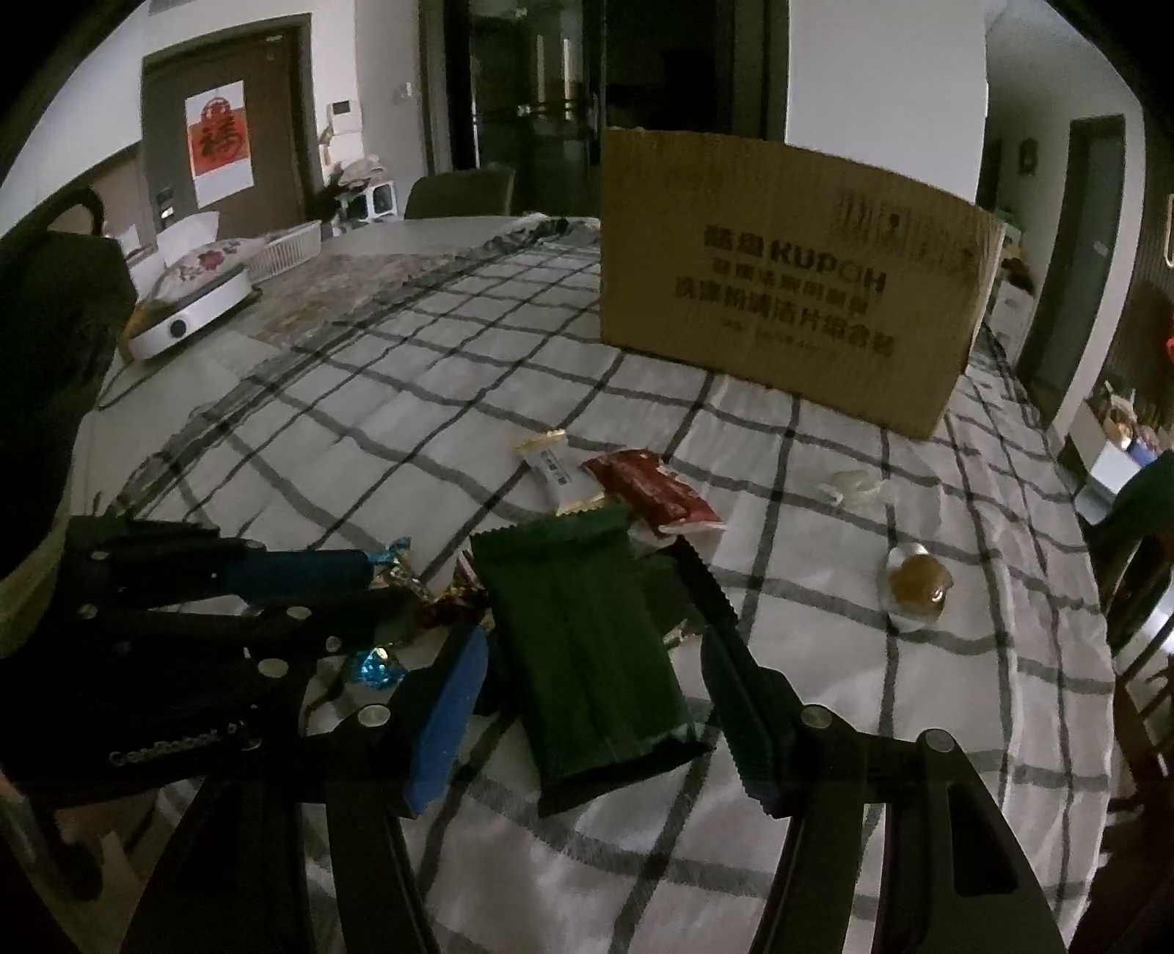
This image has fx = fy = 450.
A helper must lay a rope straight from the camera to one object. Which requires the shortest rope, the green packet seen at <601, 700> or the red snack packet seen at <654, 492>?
The green packet.
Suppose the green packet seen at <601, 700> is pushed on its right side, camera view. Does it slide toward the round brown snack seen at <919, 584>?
No.
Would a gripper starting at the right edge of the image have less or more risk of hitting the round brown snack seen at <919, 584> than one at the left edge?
More.
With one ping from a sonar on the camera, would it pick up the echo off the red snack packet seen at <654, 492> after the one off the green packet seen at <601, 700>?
Yes.
